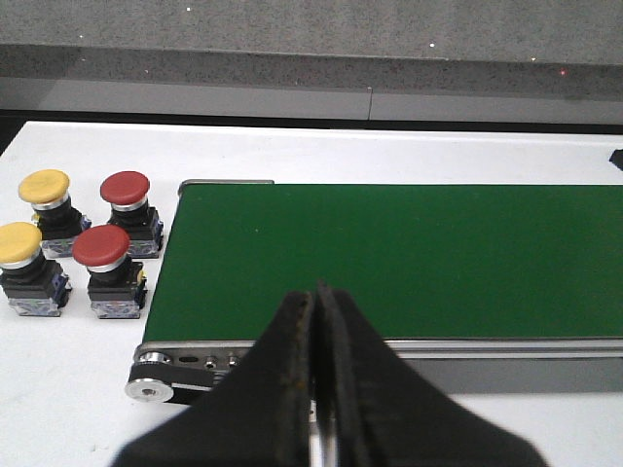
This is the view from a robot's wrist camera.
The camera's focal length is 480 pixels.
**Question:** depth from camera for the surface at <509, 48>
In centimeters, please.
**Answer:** Roughly 54.6 cm.

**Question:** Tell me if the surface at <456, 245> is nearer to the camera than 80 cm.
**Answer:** Yes

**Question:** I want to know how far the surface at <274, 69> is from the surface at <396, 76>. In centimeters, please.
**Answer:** It's about 13.8 cm.

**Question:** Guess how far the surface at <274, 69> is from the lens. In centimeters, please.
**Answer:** That's 53.5 cm.

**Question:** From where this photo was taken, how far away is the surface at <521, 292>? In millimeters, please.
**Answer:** It's 329 mm away.

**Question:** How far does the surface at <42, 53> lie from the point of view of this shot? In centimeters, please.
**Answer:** I'd say 52.3 cm.

